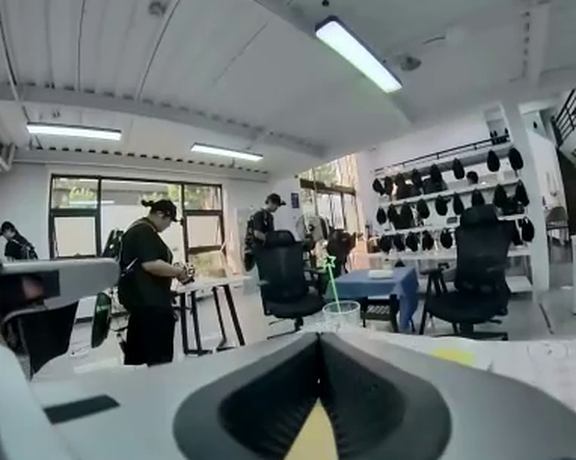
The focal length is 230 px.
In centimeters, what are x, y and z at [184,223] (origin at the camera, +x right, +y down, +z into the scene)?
(-221.3, -11.5, 474.9)

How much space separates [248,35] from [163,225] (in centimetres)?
182.0

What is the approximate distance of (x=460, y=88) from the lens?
2.355m

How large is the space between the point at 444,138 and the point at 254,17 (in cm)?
523.8

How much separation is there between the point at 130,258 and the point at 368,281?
5.937ft

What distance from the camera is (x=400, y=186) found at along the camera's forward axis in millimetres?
2940

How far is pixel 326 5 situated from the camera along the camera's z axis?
4.499 ft

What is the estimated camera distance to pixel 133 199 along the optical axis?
4.136m

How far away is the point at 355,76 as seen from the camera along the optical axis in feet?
7.620

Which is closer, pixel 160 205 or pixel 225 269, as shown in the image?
pixel 160 205

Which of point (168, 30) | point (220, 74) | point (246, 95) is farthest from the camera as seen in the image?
point (246, 95)

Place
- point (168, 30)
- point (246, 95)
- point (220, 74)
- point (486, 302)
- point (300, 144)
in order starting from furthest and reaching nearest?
point (300, 144), point (246, 95), point (220, 74), point (168, 30), point (486, 302)

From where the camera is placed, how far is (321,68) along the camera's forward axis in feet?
7.186

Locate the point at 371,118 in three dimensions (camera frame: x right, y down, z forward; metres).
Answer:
(1.362, -1.865, 3.367)

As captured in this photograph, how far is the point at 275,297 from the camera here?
2.255 metres

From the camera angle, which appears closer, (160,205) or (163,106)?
(160,205)

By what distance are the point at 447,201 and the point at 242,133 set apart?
316.1cm

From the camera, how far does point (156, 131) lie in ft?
10.601

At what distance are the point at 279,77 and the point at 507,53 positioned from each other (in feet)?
9.247

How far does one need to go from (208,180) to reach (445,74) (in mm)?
4925

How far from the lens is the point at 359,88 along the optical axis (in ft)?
8.410

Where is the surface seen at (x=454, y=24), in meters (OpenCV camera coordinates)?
(1.544, -1.991, 1.353)

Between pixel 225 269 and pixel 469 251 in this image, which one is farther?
pixel 225 269
